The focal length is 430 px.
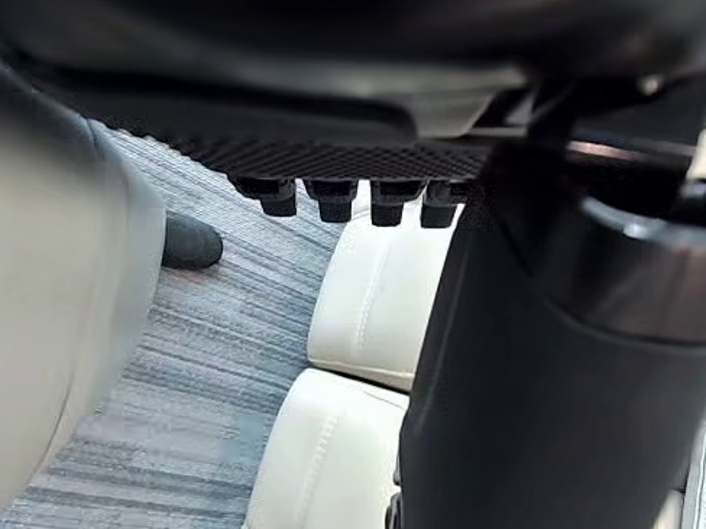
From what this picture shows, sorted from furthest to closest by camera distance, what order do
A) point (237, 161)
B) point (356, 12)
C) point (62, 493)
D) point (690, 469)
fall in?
point (62, 493) > point (690, 469) > point (237, 161) > point (356, 12)

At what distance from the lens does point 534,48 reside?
45mm

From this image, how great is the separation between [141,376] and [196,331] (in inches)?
3.21

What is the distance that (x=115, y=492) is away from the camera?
20.71 inches

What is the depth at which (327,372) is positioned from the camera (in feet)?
2.001

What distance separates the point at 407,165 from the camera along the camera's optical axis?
6.9 cm

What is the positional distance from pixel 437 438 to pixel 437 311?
0.062 feet

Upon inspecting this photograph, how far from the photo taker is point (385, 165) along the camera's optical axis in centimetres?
7.0

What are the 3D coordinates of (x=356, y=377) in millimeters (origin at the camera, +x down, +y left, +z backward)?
(155, -5, -576)

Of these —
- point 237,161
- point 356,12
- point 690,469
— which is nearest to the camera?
point 356,12

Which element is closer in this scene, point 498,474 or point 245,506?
point 498,474

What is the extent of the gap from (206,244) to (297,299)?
0.487 ft

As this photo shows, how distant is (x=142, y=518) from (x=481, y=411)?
2.062 ft

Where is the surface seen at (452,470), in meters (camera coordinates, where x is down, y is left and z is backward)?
(0.030, -0.014, -0.060)

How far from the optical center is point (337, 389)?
0.556 m

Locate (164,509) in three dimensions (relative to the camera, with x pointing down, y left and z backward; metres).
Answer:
(0.311, 0.239, -0.547)

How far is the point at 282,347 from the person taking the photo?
62.2cm

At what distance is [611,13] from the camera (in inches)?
1.62

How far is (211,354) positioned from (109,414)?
0.132 meters

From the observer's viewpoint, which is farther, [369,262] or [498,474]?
[369,262]

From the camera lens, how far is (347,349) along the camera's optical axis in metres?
0.582

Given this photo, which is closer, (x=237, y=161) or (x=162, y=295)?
(x=237, y=161)

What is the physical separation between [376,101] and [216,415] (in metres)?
0.600
